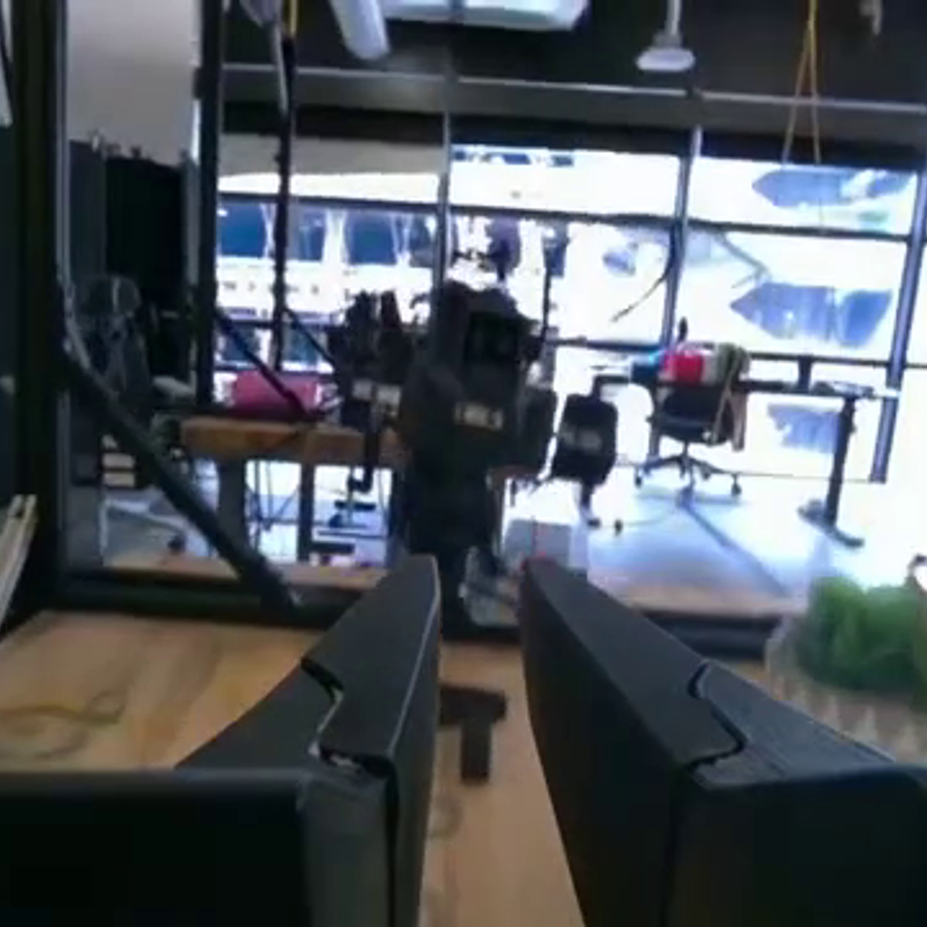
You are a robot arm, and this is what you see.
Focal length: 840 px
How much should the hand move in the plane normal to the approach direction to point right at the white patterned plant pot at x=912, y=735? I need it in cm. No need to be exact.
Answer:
Shift 22 cm to the right and 20 cm down.
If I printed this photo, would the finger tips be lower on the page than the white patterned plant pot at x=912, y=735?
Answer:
No.
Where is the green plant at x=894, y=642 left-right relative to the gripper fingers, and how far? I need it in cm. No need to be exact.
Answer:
Probably 23 cm to the right.
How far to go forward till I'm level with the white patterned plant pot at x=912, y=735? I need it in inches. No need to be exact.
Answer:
9 in along the approach axis.
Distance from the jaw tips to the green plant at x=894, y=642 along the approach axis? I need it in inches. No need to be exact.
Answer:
11 in ahead.
